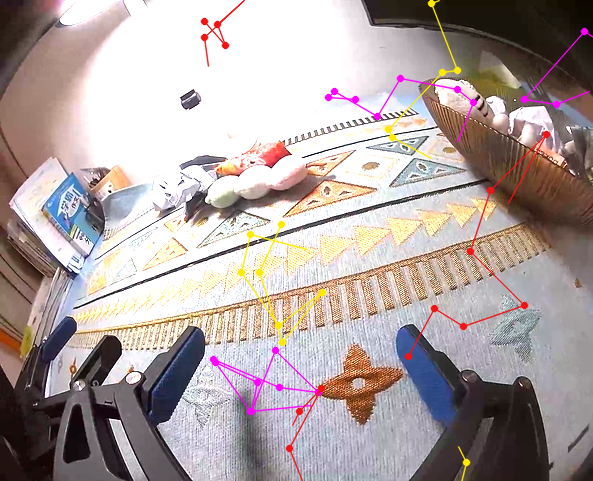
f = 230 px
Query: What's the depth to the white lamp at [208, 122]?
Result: 30.8 cm
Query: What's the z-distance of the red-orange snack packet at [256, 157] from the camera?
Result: 22.7 cm
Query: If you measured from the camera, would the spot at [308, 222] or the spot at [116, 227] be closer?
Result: the spot at [308, 222]
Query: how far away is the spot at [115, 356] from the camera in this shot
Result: 10.6 cm
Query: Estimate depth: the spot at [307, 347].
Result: 12.5 cm
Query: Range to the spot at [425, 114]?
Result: 25.4 cm
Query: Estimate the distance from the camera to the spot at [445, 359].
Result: 6.9 cm
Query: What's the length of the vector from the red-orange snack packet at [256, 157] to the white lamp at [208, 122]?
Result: 18.0 cm
